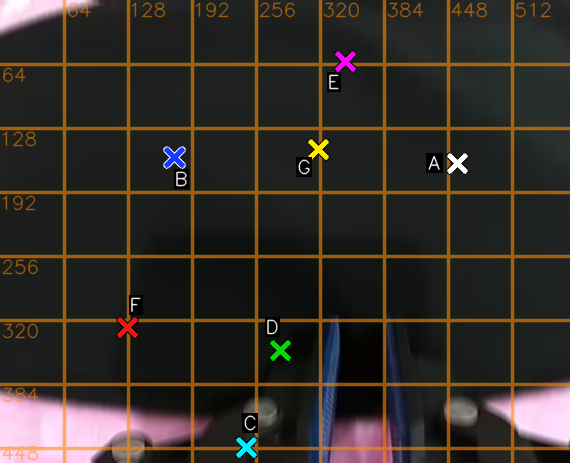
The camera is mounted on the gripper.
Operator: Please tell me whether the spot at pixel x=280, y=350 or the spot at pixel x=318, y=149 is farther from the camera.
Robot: the spot at pixel x=318, y=149
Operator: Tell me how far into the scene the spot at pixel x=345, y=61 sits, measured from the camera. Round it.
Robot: 7 inches
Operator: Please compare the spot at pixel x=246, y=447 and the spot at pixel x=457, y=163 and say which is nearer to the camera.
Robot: the spot at pixel x=246, y=447
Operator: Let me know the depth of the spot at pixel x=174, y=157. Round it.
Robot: 6 inches
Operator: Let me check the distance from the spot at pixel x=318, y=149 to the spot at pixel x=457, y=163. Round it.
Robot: 2 inches
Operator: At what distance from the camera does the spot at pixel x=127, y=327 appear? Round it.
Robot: 5 inches
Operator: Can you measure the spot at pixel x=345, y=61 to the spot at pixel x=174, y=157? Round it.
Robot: 3 inches
